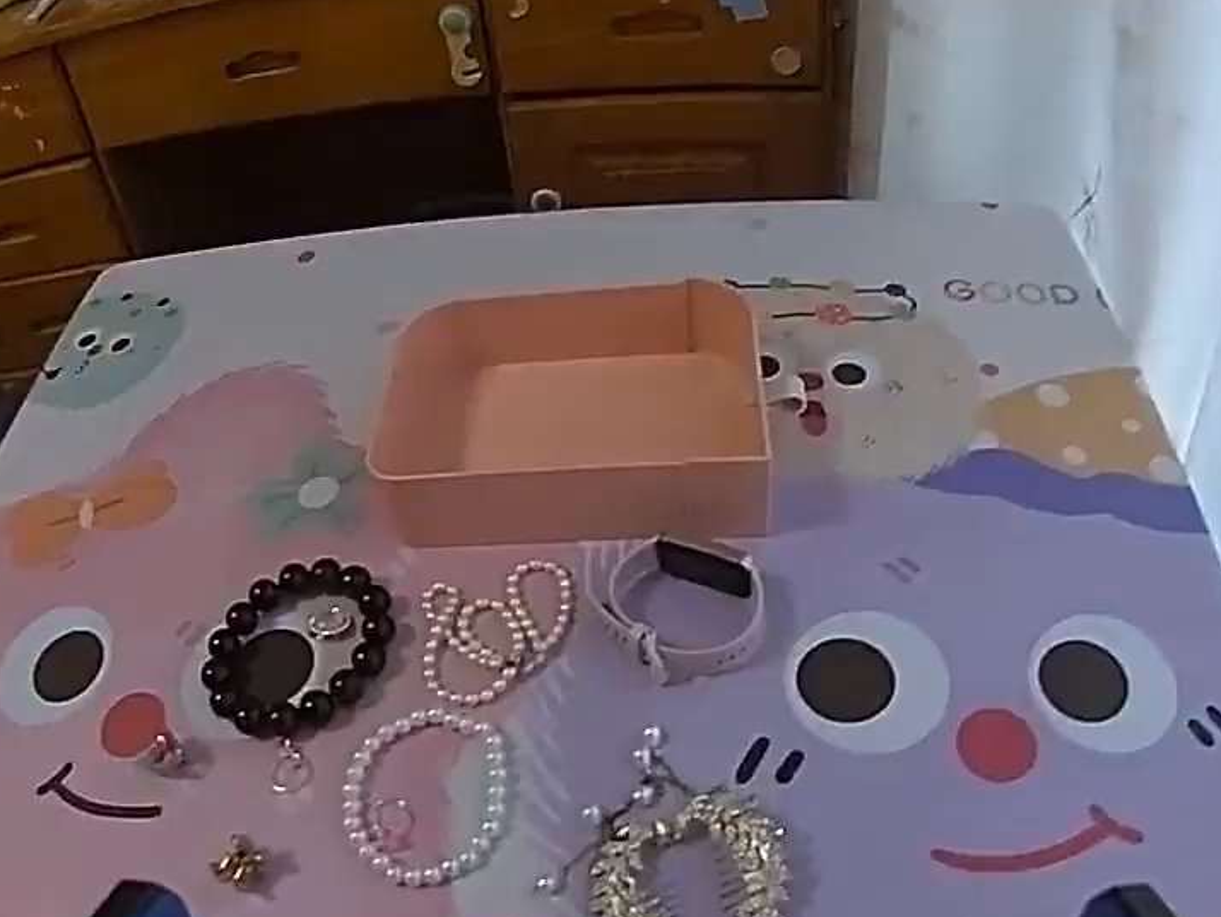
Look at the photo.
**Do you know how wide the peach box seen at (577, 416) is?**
about 0.186 m

